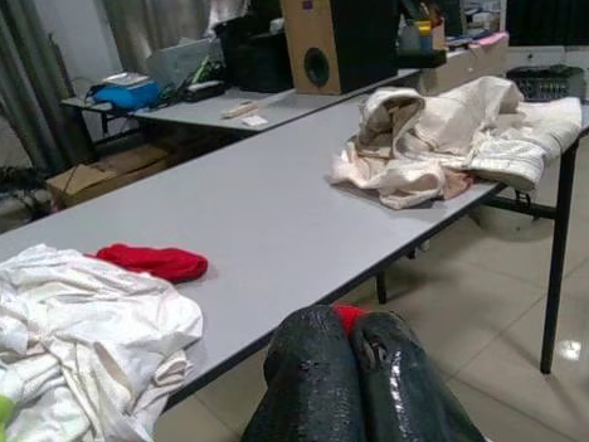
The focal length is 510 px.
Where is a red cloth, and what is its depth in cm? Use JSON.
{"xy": [176, 265], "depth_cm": 72.4}
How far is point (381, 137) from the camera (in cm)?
96.0
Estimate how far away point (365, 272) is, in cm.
67.1
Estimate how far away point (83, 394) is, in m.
0.491
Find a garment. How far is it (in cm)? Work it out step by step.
Position in the image: (412, 151)
Edge pixels: (340, 154), (580, 127)
Span in the image = sqrt((580 - 340)^2 + (154 - 127)^2) = 242 px
Real span: about 44.3 cm
Distance = focal length * real span / span in the image = 510 * 44.3 / 242 = 93.4 cm
